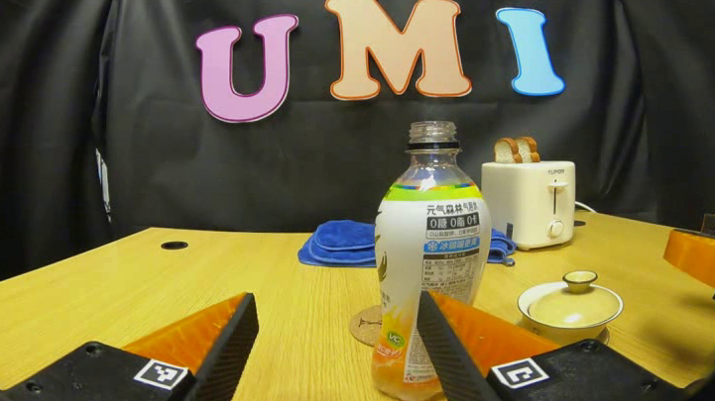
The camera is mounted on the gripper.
(1) Let me know the depth of the surface at (x=170, y=94). (in inches)
Solution: 24.2 in
(2) I need to know if the surface at (x=291, y=181) is closer than 58 in to the camera.
Solution: yes
(3) Which is further off, the surface at (x=407, y=281) or the surface at (x=385, y=49)?
Solution: the surface at (x=385, y=49)
(4) Say how far the surface at (x=407, y=281) is from the surface at (x=323, y=55). (in inches)
Solution: 25.8 in
(5) Could you figure out which of the surface at (x=323, y=55) and the surface at (x=583, y=188) is farther away?
Solution: the surface at (x=583, y=188)
(6) Estimate the distance between the camera and the surface at (x=536, y=100). (in inches)
Solution: 27.3 in
